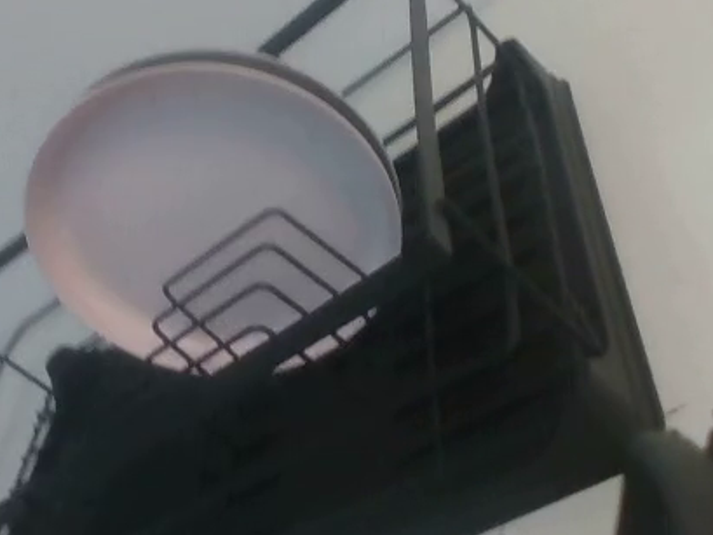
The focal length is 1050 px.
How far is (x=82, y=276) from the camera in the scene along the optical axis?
21.50 inches

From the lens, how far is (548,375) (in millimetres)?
397

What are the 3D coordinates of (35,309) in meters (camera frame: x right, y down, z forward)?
(-0.282, 0.037, 0.912)

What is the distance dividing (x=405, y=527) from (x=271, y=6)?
0.441 metres

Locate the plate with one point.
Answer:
(185, 196)

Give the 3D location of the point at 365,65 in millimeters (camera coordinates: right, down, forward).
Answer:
(6, -152, 801)

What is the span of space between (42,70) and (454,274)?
42.7 cm

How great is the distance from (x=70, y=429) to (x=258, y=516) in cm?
23.8

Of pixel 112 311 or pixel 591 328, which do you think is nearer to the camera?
pixel 591 328

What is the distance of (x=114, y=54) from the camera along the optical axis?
0.767m

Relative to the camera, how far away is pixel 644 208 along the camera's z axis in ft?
1.646

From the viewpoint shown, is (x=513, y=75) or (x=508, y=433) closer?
(x=508, y=433)

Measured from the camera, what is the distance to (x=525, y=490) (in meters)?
0.411

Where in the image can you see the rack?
(515, 347)

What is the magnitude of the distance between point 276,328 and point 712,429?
238 millimetres

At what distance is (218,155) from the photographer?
503 millimetres

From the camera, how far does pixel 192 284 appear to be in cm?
55.0

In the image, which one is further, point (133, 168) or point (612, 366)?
point (133, 168)

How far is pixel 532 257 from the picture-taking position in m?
0.450
